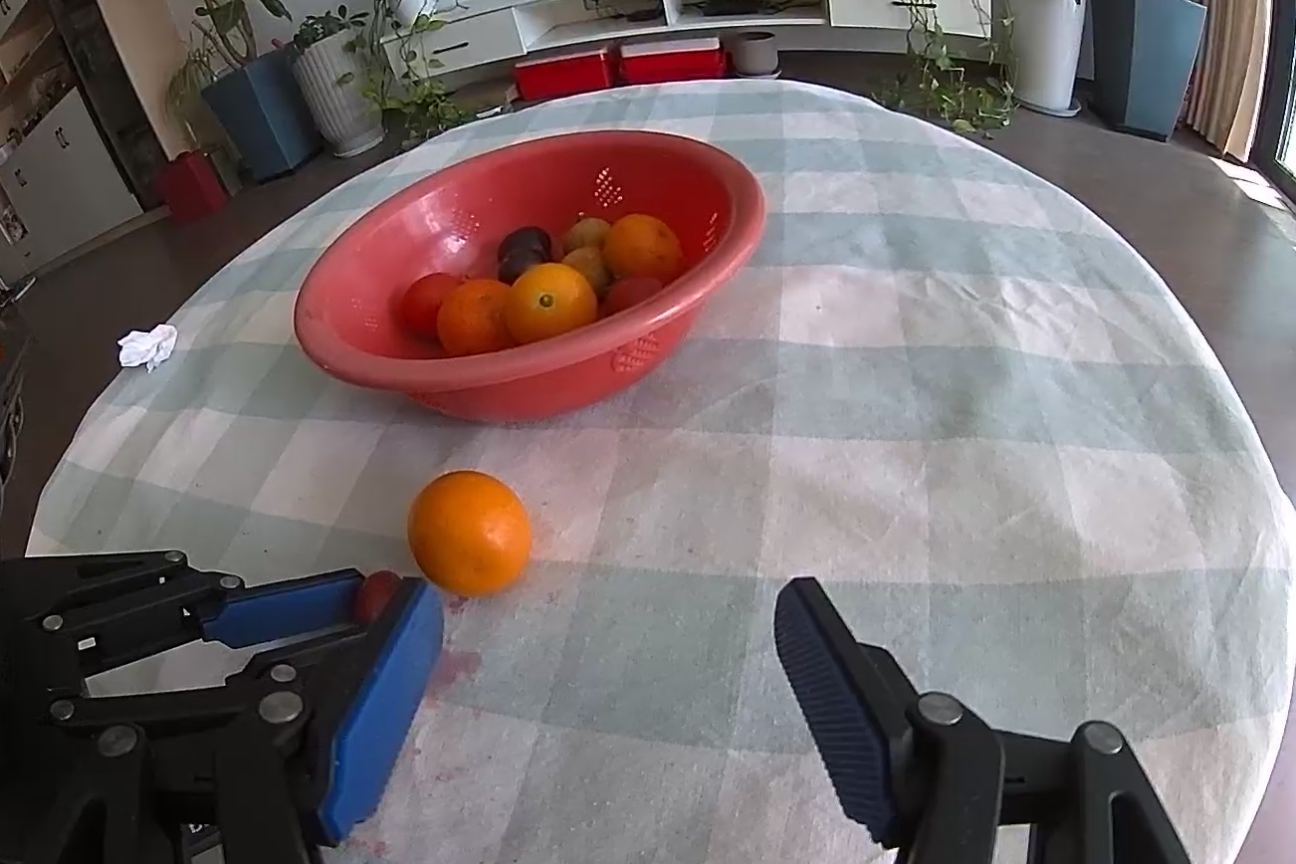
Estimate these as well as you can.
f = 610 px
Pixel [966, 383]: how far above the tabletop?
0 mm.
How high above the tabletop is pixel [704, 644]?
0 mm.
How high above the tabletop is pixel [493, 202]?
31 mm.
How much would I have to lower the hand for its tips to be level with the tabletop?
47 mm.
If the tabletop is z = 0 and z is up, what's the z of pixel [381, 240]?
45 mm.
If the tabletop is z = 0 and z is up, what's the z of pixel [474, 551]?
25 mm.
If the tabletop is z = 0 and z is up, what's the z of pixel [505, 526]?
25 mm.
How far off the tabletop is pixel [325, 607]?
17 mm.
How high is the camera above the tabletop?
166 mm.
